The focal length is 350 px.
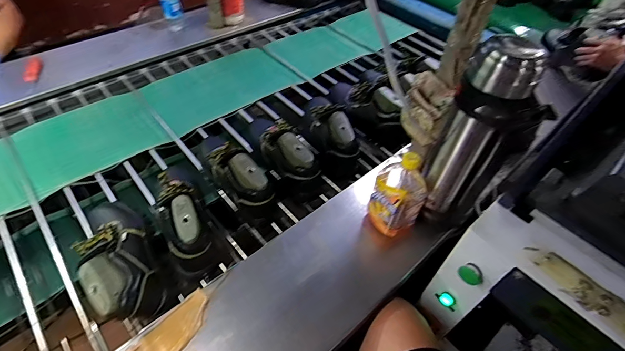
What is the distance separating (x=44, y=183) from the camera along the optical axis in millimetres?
832

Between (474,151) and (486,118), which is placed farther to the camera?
(474,151)

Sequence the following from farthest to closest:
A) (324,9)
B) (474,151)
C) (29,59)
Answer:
(324,9) → (29,59) → (474,151)

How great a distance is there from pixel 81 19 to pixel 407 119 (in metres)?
2.34

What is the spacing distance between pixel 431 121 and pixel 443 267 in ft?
0.99

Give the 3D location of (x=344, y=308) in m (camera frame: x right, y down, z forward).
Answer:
(0.062, 0.258, 0.677)

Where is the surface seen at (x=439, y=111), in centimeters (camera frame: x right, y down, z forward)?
(26.5, -13.5, 72.7)

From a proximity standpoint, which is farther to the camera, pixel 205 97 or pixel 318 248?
pixel 205 97

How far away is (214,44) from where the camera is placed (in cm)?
131.4

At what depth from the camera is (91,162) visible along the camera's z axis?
2.908 ft

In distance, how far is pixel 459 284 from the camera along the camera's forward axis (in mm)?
700

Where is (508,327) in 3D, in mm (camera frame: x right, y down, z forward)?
(507, 393, 898)

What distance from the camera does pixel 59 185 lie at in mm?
832

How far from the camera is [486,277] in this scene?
0.64m

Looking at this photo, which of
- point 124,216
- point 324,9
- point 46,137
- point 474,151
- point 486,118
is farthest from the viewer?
point 324,9

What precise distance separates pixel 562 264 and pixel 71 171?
1.06 meters

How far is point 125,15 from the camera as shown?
2.30 m

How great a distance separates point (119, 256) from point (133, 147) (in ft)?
1.28

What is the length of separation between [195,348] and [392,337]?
34.2 centimetres

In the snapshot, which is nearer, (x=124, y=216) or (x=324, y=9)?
(x=124, y=216)

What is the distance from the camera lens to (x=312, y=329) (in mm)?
635

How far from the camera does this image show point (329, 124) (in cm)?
87.6

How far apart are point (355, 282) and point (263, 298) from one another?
0.633 feet
